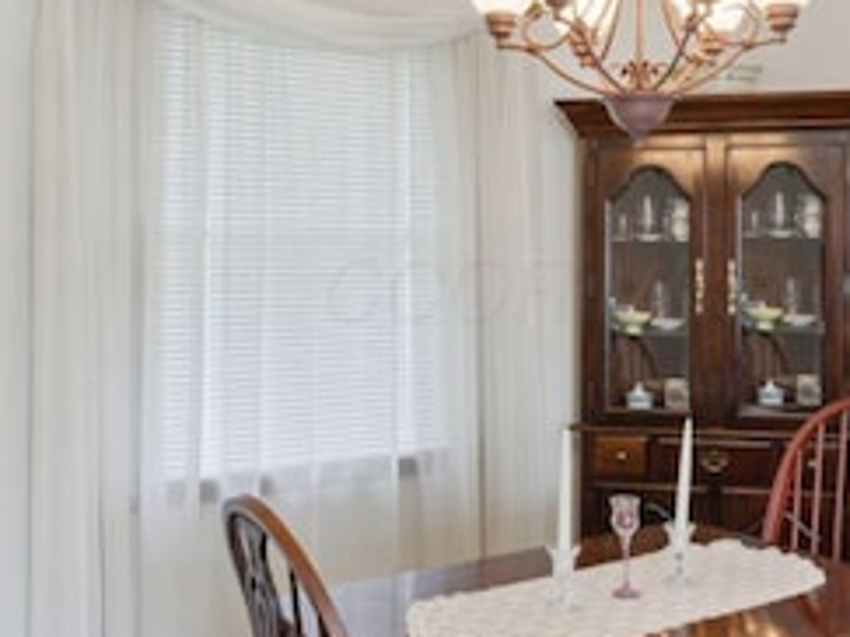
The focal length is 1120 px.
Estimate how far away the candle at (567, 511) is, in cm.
196.5
